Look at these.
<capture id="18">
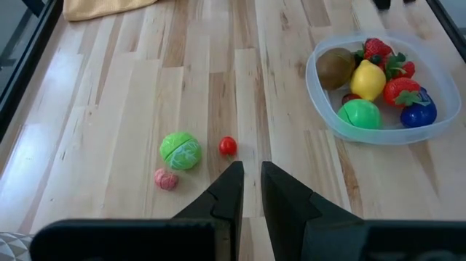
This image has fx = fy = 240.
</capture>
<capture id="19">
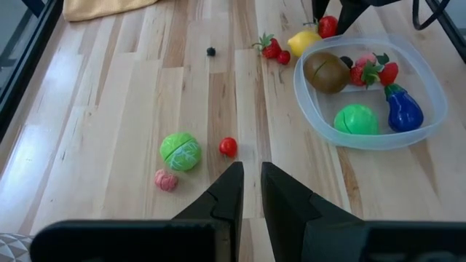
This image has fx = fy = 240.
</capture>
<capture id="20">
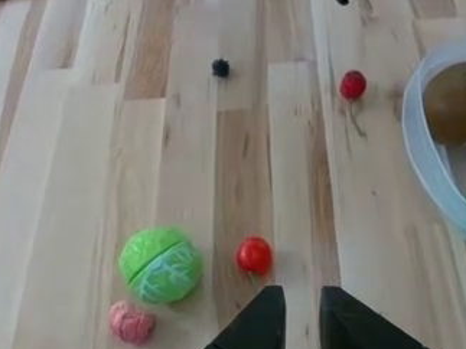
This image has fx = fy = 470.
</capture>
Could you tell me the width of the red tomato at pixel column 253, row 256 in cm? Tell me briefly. About 2.2 centimeters, judging by the image.
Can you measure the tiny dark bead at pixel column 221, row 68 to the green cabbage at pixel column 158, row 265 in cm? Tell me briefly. I get 19.6 centimeters.
